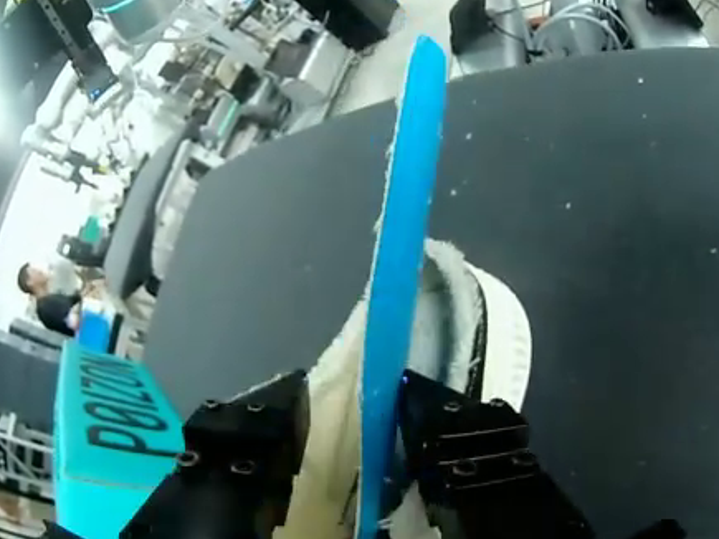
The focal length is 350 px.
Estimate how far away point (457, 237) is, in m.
0.198
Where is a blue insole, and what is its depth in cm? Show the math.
Pixel: (385, 293)
Opposite edges: (368, 304), (416, 310)
Size in the image = sqrt((416 - 368)^2 + (310 - 304)^2) = 48 px
True size: about 1.4 cm
Depth = focal length * true size / size in the image = 350 * 1.4 / 48 = 10.2 cm
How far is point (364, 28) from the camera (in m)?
1.821
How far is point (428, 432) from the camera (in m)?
0.077
